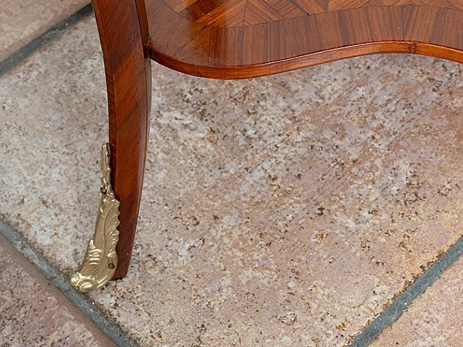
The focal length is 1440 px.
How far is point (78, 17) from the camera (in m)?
1.05
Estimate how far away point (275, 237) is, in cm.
91.1
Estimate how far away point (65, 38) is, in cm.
103.1
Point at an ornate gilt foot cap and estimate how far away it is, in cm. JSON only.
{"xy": [103, 237], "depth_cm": 85.7}
